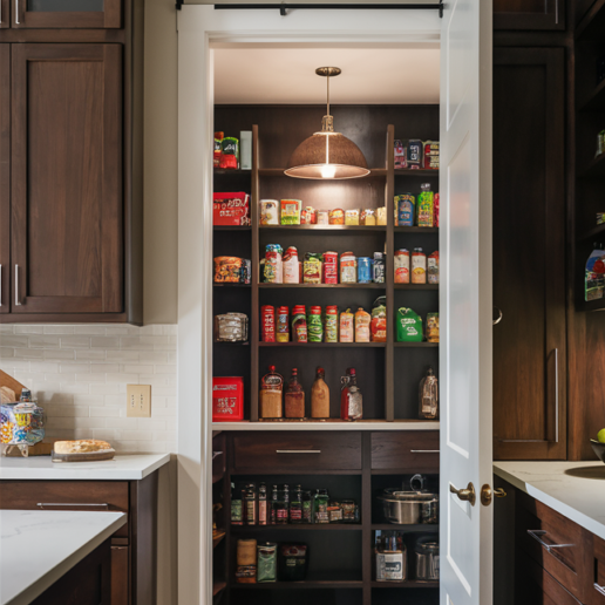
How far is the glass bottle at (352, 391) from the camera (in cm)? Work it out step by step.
Edges: (351, 367), (351, 421)
Real size ~ 28.2 cm
Size in pixels = 421 - 367 = 54 px
Focal length ~ 770 px
Depth = focal length * real size / size in pixels = 770 * 28.2 / 54 = 402.1 cm
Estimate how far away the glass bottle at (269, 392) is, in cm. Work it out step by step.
Edges: (271, 364), (270, 420)
Real size ~ 28.9 cm
Size in pixels = sqrt((271 - 270)**2 + (420 - 364)**2) = 56 px
Depth = focal length * real size / size in pixels = 770 * 28.9 / 56 = 397.4 cm
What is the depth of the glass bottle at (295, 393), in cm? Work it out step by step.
Edges: (294, 367), (294, 419)
Real size ~ 27.3 cm
Size in pixels = 419 - 367 = 52 px
Depth = focal length * real size / size in pixels = 770 * 27.3 / 52 = 404.2 cm
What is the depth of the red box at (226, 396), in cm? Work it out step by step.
Edges: (228, 376), (228, 421)
Real size ~ 22.9 cm
Size in pixels = 421 - 376 = 45 px
Depth = focal length * real size / size in pixels = 770 * 22.9 / 45 = 391.8 cm
